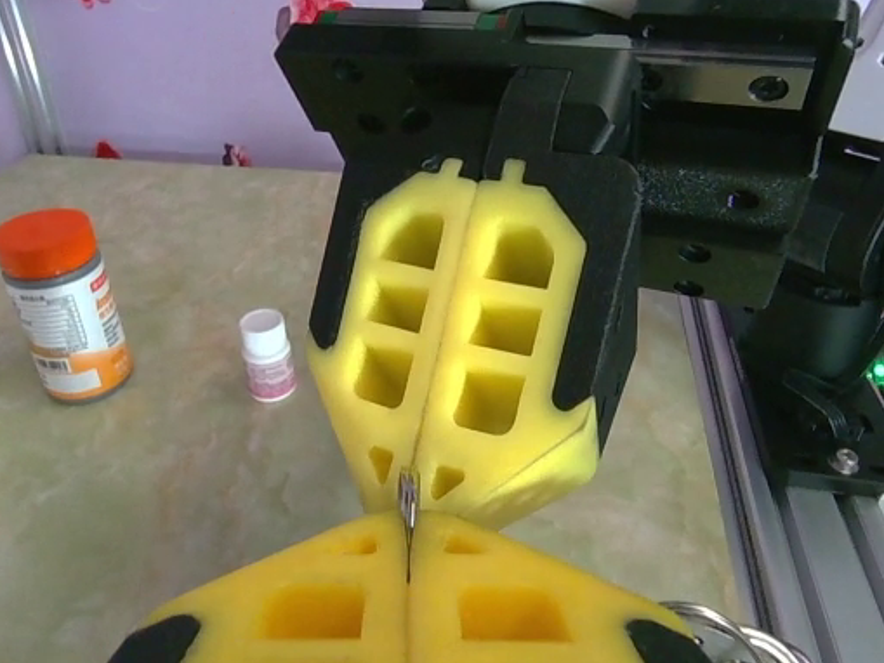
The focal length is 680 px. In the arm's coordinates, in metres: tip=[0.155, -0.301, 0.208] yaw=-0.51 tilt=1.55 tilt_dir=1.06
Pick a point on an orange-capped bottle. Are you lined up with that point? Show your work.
Orange-capped bottle: pixel (59, 308)
Going straight down, the gripper lands: below the picture
Gap right in the picture ~ -0.200 m
Gap up in the picture ~ 0.251 m
Picture right, in the arm's axes = (cos(yaw), sin(yaw)) = (cos(-0.51), sin(-0.51)) = (0.873, -0.488)
Picture up, in the arm's axes = (-sin(yaw), cos(yaw)) = (0.488, 0.873)
Move = gap right * picture right + gap up * picture up = -0.200 * (0.873, -0.488) + 0.251 * (0.488, 0.873) = (-0.052, 0.317) m
Target = tip + move = (0.155, -0.301) + (-0.052, 0.317) = (0.103, 0.016) m
Distance to move = sqrt((-0.052)**2 + 0.317**2) = 0.321 m
Lined up (within 0.02 m)? 0.321 >= 0.02, so no
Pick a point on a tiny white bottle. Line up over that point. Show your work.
Tiny white bottle: pixel (266, 356)
Going straight down, the gripper lands: below the picture
Gap right in the picture ~ -0.091 m
Gap up in the picture ~ 0.255 m
Picture right, in the arm's axes = (cos(yaw), sin(yaw)) = (cos(-0.51), sin(-0.51)) = (0.873, -0.488)
Picture up, in the arm's axes = (-sin(yaw), cos(yaw)) = (0.488, 0.873)
Move = gap right * picture right + gap up * picture up = -0.091 * (0.873, -0.488) + 0.255 * (0.488, 0.873) = (0.045, 0.267) m
Target = tip + move = (0.155, -0.301) + (0.045, 0.267) = (0.200, -0.034) m
Distance to move = sqrt(0.045**2 + 0.267**2) = 0.271 m
Lined up already (within 0.02 m)? 0.271 >= 0.02, so no
